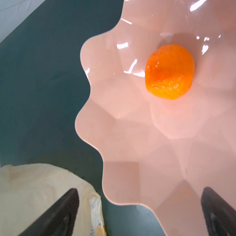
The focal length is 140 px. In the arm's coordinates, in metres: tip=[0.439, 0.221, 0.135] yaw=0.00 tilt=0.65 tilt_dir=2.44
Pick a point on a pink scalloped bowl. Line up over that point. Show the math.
Pink scalloped bowl: pixel (212, 148)
Spot straight below the gripper: (173, 155)
Error right in the image ~ 0.044 m
Error up in the image ~ 0.015 m
Image right, in the arm's axes = (cos(yaw), sin(yaw)) = (cos(0.00), sin(0.00)) = (1.000, 0.000)
Image up, in the arm's axes = (-sin(yaw), cos(yaw)) = (0.000, 1.000)
Move = error right * image right + error up * image up = 0.044 * (1.000, 0.000) + 0.015 * (0.000, 1.000) = (0.044, 0.015) m
New position = tip + move = (0.439, 0.221) + (0.044, 0.015) = (0.483, 0.236) m
Distance to move = sqrt(0.044**2 + 0.015**2) = 0.046 m
Lined up already (within 0.02 m)? 0.046 >= 0.02, so no
